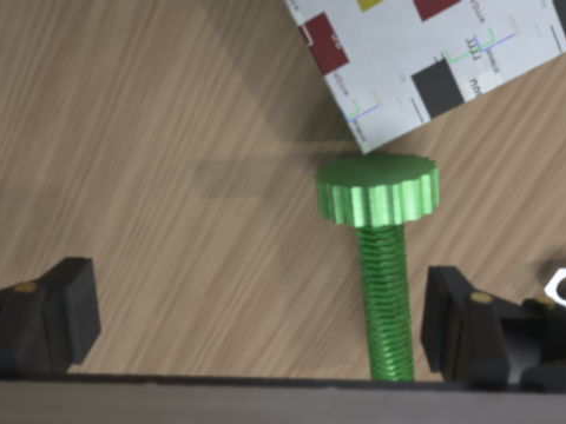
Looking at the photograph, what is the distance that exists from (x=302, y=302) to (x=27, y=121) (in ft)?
0.484

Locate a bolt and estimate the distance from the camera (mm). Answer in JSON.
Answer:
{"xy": [382, 249], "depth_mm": 222}

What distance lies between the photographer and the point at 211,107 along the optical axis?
0.239 metres

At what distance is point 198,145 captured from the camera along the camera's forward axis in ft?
0.805

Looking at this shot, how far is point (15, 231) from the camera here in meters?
0.265

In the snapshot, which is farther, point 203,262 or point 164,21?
point 203,262

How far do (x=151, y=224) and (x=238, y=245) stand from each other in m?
0.041

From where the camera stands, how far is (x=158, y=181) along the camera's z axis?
25.2 centimetres

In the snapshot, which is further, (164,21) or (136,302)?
(136,302)

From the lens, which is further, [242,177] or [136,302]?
[136,302]

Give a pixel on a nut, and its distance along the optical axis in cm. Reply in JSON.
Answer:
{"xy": [561, 271], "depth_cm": 24.3}

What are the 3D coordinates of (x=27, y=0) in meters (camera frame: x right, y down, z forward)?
(-0.103, -0.086, 0.230)

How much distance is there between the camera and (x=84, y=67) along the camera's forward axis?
0.778 ft

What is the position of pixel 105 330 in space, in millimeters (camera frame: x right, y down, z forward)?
(-88, 59, 281)

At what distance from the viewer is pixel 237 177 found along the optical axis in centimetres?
24.9

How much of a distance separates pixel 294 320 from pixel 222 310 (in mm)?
35

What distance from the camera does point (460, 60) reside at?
0.201m

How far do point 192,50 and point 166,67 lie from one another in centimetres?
1.3

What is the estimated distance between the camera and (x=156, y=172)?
25.1cm
